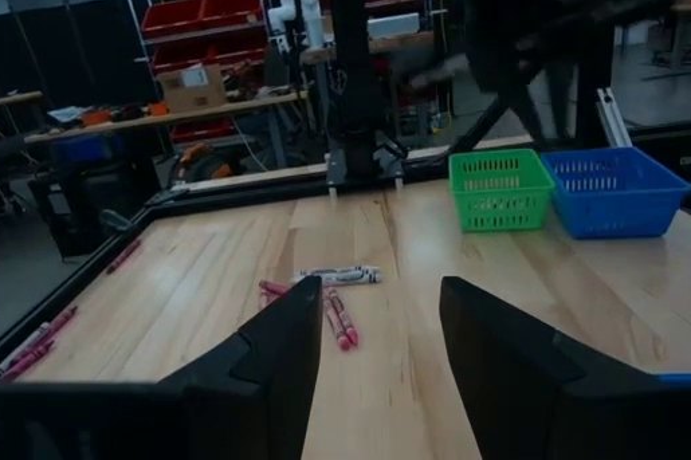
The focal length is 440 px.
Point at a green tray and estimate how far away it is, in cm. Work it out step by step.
Location: (486, 192)
Edges: (453, 193), (553, 187)
Size in the image = √((553 - 453)² + (193 - 187)²) = 100 px
True size ≈ 10.6 cm
Depth = focal length × true size / size in the image = 440 × 10.6 / 100 = 46.6 cm
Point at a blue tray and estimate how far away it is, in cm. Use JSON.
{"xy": [620, 193], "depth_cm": 42.5}
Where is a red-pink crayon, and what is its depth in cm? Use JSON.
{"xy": [39, 352], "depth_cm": 41.7}
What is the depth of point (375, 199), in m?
0.664
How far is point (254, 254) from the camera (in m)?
0.555
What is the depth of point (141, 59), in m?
3.727
